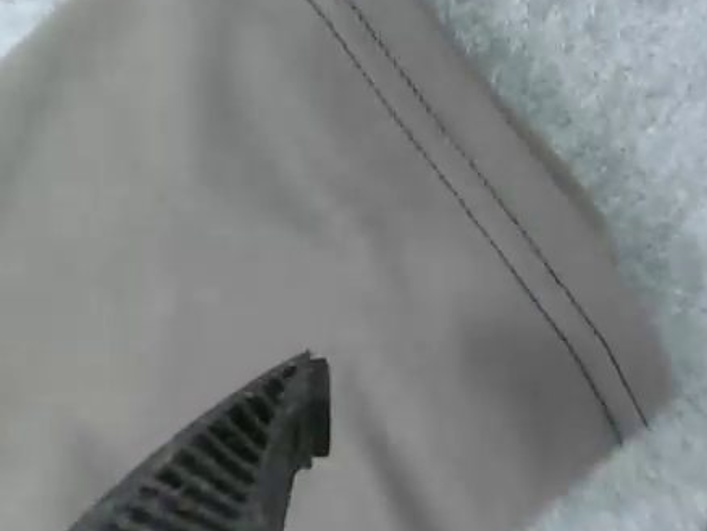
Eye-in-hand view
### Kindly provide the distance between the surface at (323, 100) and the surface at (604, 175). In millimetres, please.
68 millimetres.

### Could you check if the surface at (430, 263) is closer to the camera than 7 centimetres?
No.

